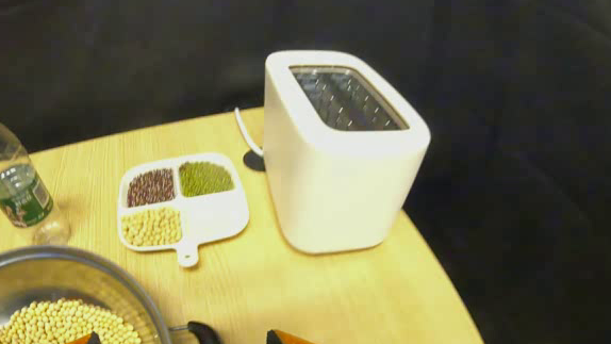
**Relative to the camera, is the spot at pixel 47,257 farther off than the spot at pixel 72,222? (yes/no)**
No

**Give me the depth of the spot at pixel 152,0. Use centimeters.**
44.1 centimeters

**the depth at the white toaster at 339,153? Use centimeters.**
24.7 centimeters

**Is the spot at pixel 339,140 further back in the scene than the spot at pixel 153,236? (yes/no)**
No

